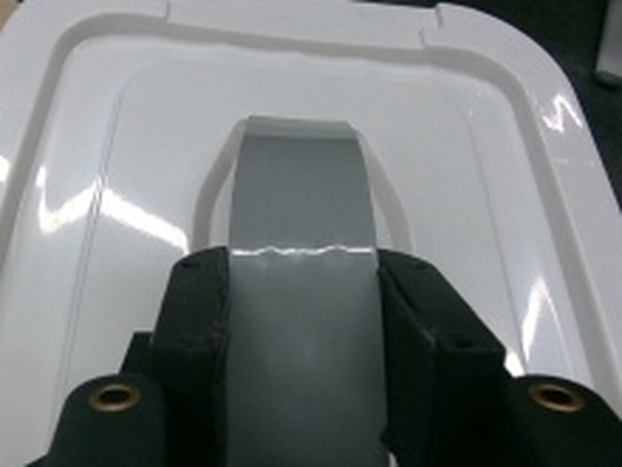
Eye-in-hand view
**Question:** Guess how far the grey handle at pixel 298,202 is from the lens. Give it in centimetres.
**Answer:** about 12 centimetres

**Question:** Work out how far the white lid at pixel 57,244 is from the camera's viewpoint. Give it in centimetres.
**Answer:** about 18 centimetres

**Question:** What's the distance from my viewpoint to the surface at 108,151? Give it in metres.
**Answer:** about 0.21 metres

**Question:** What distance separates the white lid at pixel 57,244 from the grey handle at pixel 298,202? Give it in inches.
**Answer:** about 4 inches

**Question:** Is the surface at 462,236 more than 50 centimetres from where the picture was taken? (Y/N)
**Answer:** N

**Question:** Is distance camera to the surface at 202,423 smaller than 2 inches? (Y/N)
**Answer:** N

